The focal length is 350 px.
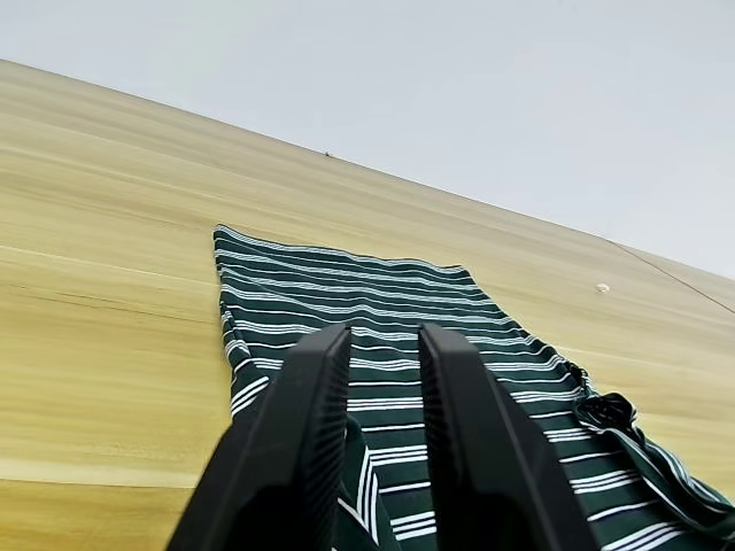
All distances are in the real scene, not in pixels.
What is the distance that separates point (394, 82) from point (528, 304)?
20.83 inches

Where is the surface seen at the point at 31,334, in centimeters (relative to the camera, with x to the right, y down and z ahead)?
(-18.1, 2.0, 18.3)

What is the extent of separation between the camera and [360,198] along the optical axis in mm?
548

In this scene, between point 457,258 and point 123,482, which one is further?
point 457,258

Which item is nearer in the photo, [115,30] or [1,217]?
[1,217]

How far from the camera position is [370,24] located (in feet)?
2.053

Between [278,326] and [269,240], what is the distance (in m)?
0.133

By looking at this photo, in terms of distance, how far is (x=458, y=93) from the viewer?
2.371 feet

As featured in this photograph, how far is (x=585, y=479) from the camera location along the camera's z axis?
0.227 metres

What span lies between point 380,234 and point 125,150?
12.80 inches

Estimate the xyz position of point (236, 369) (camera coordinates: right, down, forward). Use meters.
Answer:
(-0.081, 0.043, 0.205)

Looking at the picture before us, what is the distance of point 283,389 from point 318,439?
0.48 inches

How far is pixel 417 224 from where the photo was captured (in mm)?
544

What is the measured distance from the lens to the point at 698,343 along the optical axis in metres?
0.530

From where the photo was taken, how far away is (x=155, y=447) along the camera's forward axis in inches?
6.26

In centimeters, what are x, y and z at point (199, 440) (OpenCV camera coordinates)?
(-8.4, 6.9, 16.8)

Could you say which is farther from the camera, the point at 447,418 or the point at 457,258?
the point at 457,258

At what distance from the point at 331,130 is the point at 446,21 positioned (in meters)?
0.287

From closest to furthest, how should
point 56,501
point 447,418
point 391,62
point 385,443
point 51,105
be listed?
1. point 447,418
2. point 56,501
3. point 385,443
4. point 51,105
5. point 391,62

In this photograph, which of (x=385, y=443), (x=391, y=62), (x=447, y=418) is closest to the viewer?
(x=447, y=418)

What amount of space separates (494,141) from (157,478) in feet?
2.821

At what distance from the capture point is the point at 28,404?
0.155 m

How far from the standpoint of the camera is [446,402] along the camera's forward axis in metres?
0.064
